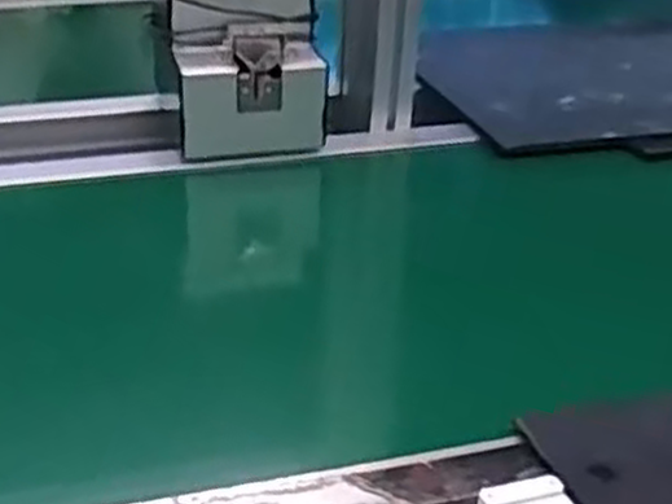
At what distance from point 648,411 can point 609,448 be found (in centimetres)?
4.8

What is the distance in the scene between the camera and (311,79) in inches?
33.25

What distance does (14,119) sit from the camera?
3.086 ft

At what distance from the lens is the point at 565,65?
111.8 centimetres

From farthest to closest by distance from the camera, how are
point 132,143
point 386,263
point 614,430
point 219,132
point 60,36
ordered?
point 60,36 → point 386,263 → point 132,143 → point 219,132 → point 614,430

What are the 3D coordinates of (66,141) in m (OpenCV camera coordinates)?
(-0.250, -0.103, 0.922)

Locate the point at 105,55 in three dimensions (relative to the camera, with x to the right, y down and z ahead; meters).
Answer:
(-0.397, -0.338, 1.718)

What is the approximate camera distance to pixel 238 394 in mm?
1198

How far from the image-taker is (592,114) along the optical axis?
95.4cm

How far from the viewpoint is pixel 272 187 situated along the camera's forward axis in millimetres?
882

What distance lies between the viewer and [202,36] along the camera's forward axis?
0.850 metres

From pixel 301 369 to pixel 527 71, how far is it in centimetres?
43.1

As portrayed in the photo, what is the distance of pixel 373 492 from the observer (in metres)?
0.487

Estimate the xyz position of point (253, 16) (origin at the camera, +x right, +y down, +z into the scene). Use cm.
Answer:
(-7.0, -19.9, 85.4)

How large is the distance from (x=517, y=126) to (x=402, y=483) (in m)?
0.500

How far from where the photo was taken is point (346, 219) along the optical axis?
101.7 centimetres

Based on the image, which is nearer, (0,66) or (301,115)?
(301,115)

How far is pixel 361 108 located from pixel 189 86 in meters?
0.185

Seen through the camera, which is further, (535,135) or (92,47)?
(92,47)

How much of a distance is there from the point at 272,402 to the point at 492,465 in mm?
726

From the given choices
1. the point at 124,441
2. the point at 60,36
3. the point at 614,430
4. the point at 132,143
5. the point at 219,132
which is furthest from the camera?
the point at 60,36

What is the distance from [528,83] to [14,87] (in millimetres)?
1027

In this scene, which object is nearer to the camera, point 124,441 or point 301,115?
point 301,115
